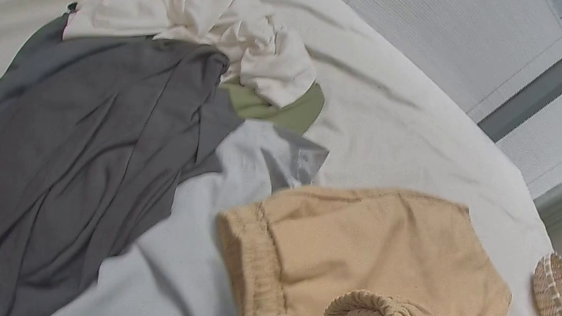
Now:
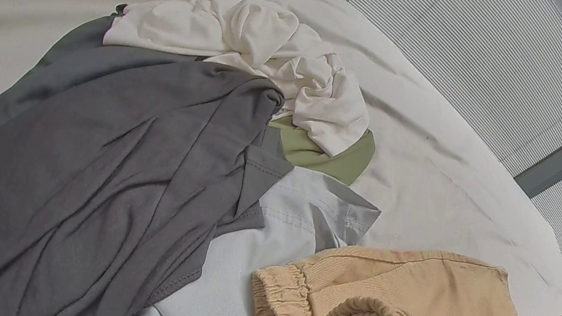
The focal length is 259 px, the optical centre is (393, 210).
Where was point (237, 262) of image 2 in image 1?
[202, 202]
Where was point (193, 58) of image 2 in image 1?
[143, 37]
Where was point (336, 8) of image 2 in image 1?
out of view
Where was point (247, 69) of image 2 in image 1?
[192, 39]
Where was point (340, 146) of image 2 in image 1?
[288, 98]
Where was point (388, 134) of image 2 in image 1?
[338, 86]
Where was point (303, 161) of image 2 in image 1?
[253, 114]
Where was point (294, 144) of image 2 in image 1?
[244, 100]
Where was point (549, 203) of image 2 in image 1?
[515, 146]
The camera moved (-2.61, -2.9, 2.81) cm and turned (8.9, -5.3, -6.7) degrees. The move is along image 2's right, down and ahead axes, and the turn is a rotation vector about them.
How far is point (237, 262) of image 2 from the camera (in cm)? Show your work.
In image 1: (202, 202)
Lens distortion: too large to triangulate
Depth by eye ≈ 14.9 cm
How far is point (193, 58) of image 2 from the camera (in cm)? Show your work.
In image 1: (143, 37)
Lens distortion: too large to triangulate
Depth by eye ≈ 17.4 cm
